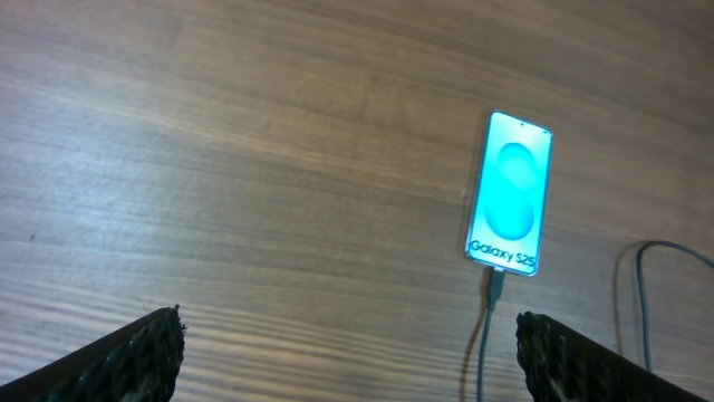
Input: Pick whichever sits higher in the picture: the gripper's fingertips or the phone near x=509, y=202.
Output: the phone near x=509, y=202
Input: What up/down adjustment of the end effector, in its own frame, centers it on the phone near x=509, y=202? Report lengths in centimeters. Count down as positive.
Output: 7.4
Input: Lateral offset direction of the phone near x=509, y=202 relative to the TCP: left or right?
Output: right
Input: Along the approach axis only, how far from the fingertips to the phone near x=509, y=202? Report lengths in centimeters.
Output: 22.6
